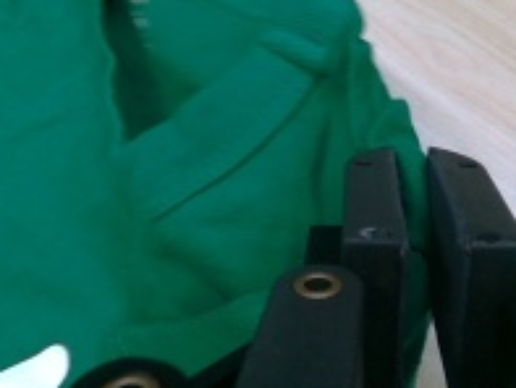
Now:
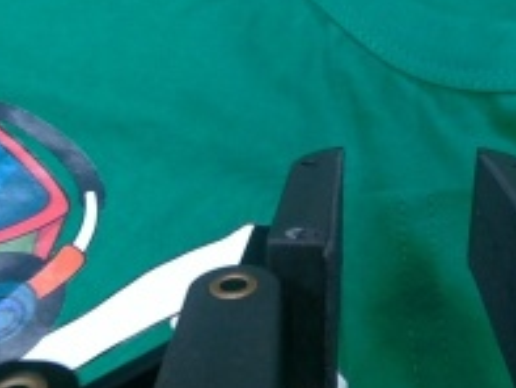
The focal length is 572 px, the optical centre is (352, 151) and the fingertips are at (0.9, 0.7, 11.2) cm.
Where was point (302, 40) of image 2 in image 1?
[117, 168]
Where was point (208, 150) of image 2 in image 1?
[24, 276]
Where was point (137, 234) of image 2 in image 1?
out of view
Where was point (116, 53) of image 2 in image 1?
out of view
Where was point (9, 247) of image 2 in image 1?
out of view
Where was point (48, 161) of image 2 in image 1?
out of view
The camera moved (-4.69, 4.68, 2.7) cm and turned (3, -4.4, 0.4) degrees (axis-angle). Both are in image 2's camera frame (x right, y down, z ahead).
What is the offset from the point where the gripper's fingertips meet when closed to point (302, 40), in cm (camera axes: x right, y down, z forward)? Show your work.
Same point in image 1: (117, 168)
Lens distortion: small
Corrected for the turn = (117, 168) rotated by (-3, 4.4, -0.4) degrees = (166, 199)
Parallax in y = 199 - 40 = 159 px
Pixels from centre = 199 - 151 = 48 px
Depth = (focal length · move down - pixels from centre · move ahead) / parallax = (572 · 4.68 - 48 · 2.7) / 159 = (2676.96 - 129.6) / 159 = 2547.36 / 159 = 16.0 cm
Right of the camera = (x - centre x) · depth / focal length = (302 - 352) · 16.0 / 572 = -1.4 cm
Down from the camera = (y - centre y) · depth / focal length = (40 - 151) · 16.0 / 572 = -3.1 cm
Offset = (right, down, depth) - fingertips = (-1.4, -3.1, 16.0) - (0.9, 0.7, 11.2) = (-2.3, -3.8, 4.8) cm
Between the fingers? no
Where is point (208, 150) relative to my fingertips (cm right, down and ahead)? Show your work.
Same point in image 1: (24, 276)
Lens distortion: small
Corrected for the turn = (24, 276) rotated by (-3, 4.4, -0.4) degrees = (77, 304)
Parallax in y = 304 - 150 = 154 px
Pixels from centre = 304 - 151 = 153 px
Depth = (focal length · move down - pixels from centre · move ahead) / parallax = (572 · 4.68 - 153 · 2.7) / 154 = (2676.96 - 413.1) / 154 = 2263.86 / 154 = 14.7 cm
Right of the camera = (x - centre x) · depth / focal length = (208 - 352) · 14.7 / 572 = -3.7 cm
Down from the camera = (y - centre y) · depth / focal length = (150 - 151) · 14.7 / 572 = 0.0 cm
Offset = (right, down, depth) - fingertips = (-3.7, 0.0, 14.7) - (0.9, 0.7, 11.2) = (-4.6, -0.7, 3.5) cm
Between the fingers? no
